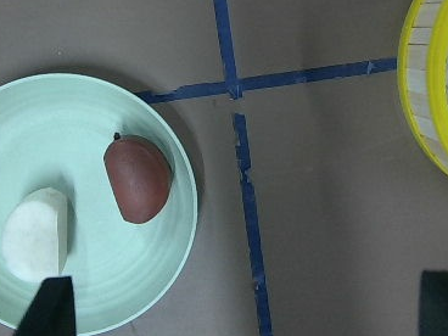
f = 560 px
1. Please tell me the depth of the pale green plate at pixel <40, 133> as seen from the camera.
Roughly 43.8 cm.
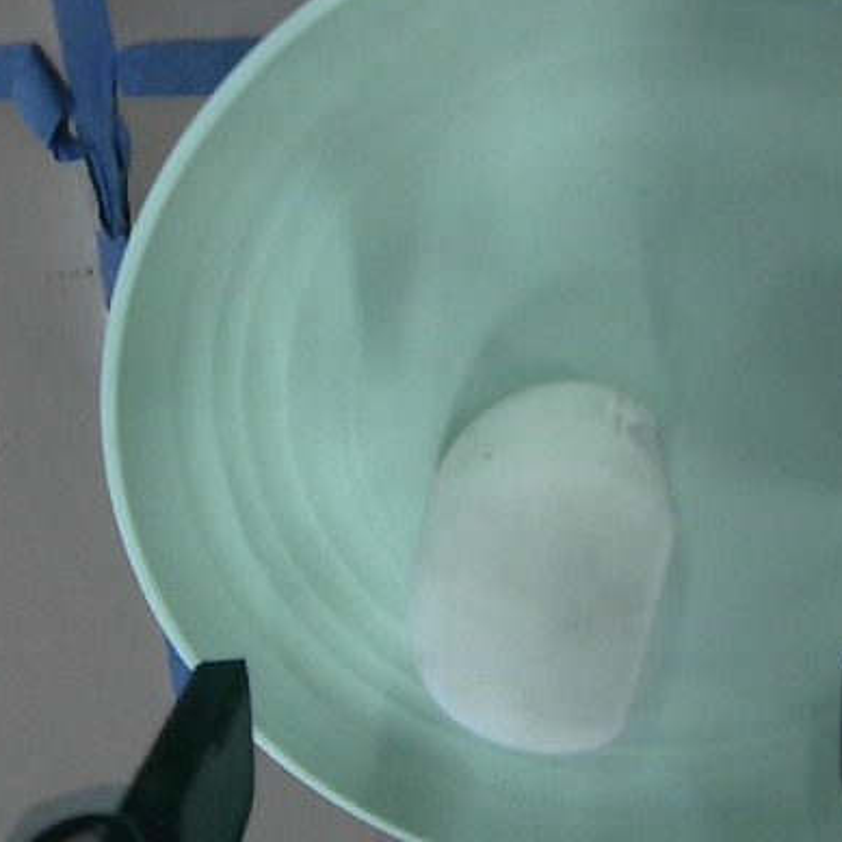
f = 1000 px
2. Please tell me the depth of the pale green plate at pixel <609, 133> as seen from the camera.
Roughly 17.6 cm.
